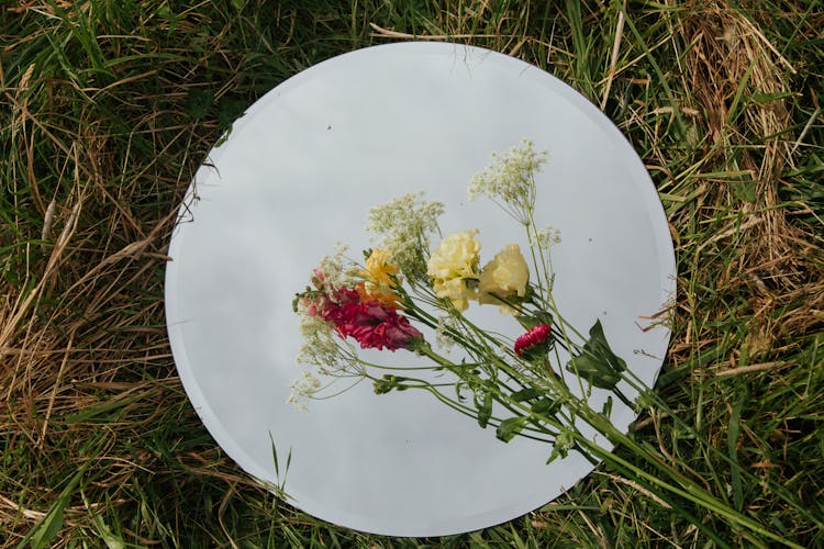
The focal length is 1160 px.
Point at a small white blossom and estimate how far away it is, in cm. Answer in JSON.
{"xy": [407, 231], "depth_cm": 105.5}
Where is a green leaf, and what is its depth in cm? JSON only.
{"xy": [598, 360], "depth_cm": 113.0}
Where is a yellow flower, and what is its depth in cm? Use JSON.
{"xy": [455, 268], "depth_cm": 102.5}
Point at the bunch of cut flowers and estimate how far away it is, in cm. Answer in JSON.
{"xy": [490, 357], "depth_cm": 109.9}
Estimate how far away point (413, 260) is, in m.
1.055
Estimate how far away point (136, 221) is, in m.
1.424
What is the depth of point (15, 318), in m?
1.342
